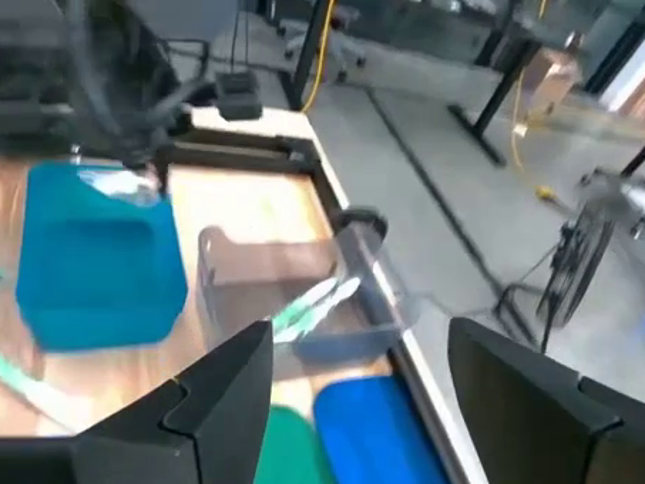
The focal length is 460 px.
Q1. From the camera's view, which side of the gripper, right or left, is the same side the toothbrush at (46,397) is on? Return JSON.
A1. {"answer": "left"}

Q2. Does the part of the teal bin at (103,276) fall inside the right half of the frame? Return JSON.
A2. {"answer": "no"}

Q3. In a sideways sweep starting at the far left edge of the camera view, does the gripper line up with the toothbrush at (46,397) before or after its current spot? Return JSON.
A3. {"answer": "before"}

